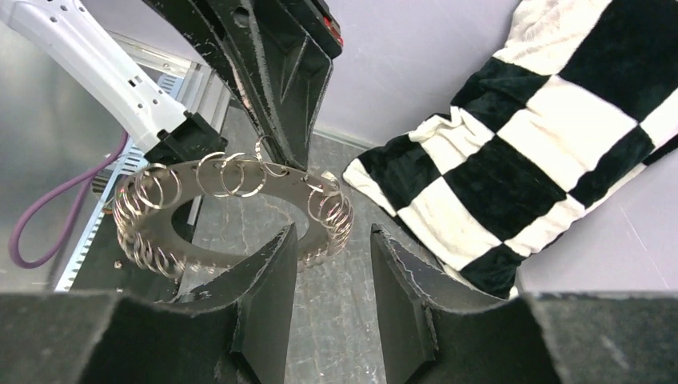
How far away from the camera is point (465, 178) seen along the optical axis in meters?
0.61

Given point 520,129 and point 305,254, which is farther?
point 520,129

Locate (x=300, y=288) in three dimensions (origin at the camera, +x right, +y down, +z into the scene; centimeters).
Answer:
(-5.8, 14.9, 53.9)

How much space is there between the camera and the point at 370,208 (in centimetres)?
69.7

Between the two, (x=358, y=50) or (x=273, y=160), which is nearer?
(x=273, y=160)

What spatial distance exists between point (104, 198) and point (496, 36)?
72.0 centimetres

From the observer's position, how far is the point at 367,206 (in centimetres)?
69.6

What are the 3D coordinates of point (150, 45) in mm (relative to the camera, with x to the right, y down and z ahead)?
(-363, -288, 667)

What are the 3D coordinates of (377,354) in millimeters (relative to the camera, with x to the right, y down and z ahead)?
(63, 252, 536)

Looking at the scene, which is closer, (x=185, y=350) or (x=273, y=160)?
(x=185, y=350)

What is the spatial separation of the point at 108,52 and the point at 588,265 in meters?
0.88

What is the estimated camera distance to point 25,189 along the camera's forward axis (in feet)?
1.45

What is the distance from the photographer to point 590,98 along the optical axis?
1.737 feet

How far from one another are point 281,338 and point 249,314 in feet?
0.13

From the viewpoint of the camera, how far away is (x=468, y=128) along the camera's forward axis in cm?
62.0

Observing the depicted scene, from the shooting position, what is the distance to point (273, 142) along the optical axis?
0.595 ft

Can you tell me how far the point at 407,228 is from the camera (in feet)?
2.29

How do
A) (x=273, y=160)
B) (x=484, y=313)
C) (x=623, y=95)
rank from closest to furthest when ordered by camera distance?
(x=484, y=313) → (x=273, y=160) → (x=623, y=95)

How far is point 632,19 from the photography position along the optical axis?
0.49 metres

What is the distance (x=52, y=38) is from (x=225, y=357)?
1.462ft

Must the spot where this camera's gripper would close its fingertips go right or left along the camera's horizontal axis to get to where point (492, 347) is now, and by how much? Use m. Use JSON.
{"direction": "right", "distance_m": 0.020}

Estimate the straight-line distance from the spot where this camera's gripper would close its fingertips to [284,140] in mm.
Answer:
59

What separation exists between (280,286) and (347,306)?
48.3 centimetres

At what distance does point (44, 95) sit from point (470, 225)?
0.72m

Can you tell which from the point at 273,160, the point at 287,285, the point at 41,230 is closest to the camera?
the point at 287,285

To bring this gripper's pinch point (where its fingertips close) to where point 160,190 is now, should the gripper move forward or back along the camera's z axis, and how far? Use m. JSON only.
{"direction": "forward", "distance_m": 0.020}

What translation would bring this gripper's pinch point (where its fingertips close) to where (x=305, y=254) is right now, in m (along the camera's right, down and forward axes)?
(-0.017, 0.020, 0.058)
